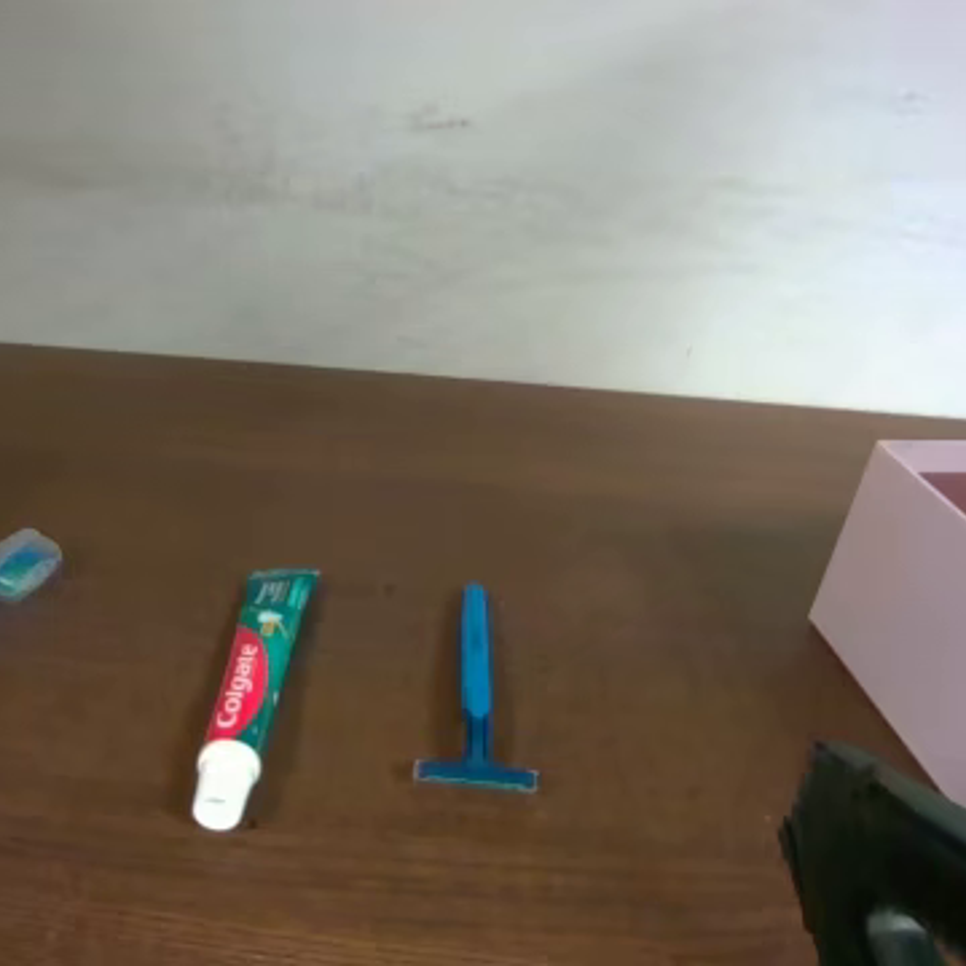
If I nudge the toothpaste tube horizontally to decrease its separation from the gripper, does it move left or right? right
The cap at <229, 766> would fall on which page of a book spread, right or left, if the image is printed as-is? left
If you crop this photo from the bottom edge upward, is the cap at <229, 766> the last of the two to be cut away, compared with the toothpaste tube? no
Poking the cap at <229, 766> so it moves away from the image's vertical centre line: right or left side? right
